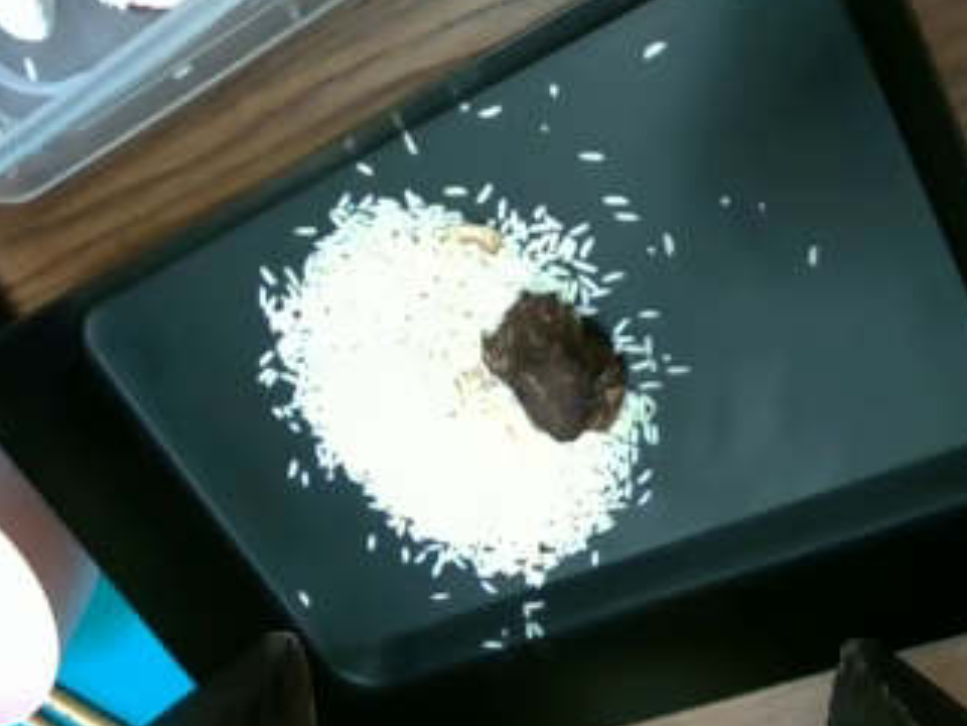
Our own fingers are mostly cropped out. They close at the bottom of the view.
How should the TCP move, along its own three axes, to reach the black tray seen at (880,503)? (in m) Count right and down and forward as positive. +0.092, +0.095, +0.170
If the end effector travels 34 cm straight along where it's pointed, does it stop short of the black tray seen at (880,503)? nope
